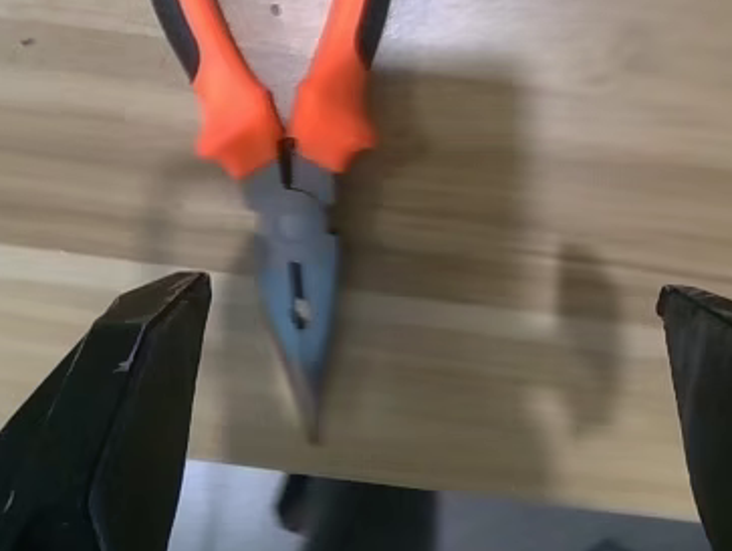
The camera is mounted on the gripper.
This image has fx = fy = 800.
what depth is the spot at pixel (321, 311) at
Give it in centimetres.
20.4cm

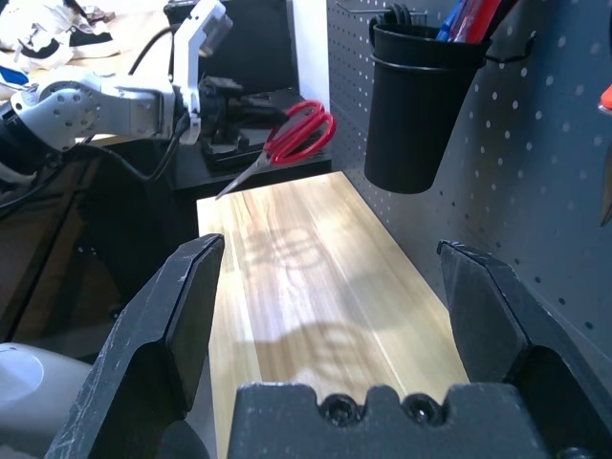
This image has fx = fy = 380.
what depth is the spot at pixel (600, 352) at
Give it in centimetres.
26.1cm

